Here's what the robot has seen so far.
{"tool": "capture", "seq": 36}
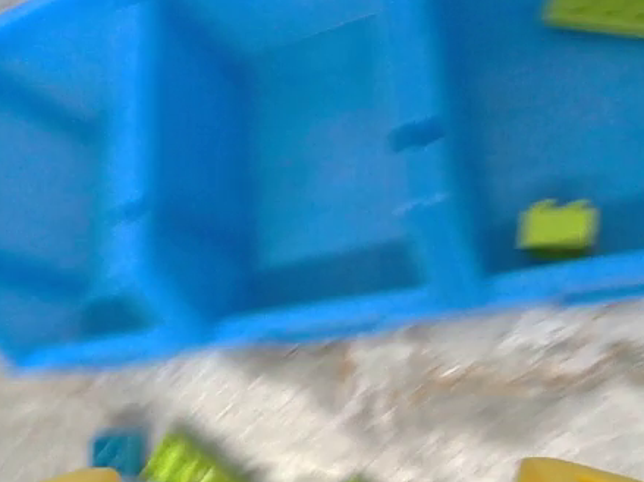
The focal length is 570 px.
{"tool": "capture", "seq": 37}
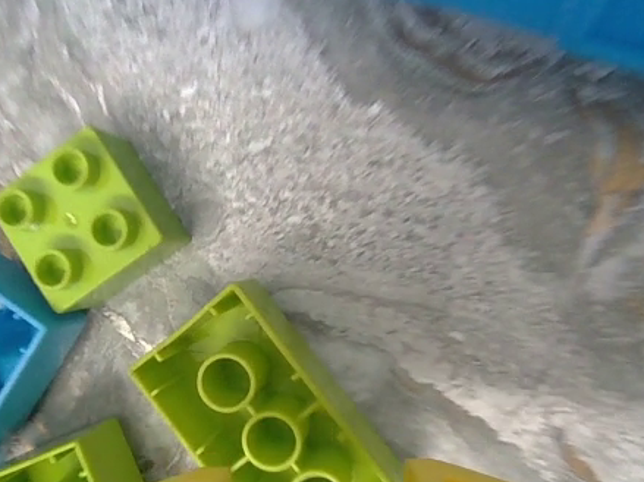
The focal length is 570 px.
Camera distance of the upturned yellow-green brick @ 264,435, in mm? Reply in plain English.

The upturned yellow-green brick @ 264,435 is at a depth of 124 mm.

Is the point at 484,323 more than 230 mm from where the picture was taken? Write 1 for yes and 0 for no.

0

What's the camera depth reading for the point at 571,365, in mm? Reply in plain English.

The point at 571,365 appears at a camera distance of 135 mm.

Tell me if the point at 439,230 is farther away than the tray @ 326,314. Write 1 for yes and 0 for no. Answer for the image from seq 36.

0

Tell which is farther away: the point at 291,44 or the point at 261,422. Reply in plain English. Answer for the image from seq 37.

Depth comparison of the point at 291,44 and the point at 261,422: the farther is the point at 291,44.

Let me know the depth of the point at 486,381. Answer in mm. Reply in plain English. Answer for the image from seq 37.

The distance from the camera to the point at 486,381 is 137 mm.

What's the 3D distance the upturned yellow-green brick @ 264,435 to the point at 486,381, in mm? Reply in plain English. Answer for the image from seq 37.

The upturned yellow-green brick @ 264,435 and the point at 486,381 sit about 55 mm from each other.

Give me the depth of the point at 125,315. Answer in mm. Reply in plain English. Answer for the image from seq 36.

The range from the camera to the point at 125,315 is 422 mm.

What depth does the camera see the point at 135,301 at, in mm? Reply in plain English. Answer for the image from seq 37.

The range from the camera to the point at 135,301 is 147 mm.

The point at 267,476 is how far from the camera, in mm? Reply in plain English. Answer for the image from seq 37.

The depth at the point at 267,476 is 131 mm.

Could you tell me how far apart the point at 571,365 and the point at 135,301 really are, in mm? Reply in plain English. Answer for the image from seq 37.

Going straight from the point at 571,365 to the point at 135,301 covers 109 mm.

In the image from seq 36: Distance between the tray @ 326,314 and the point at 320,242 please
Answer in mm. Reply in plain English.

The distance of the tray @ 326,314 from the point at 320,242 is about 81 mm.

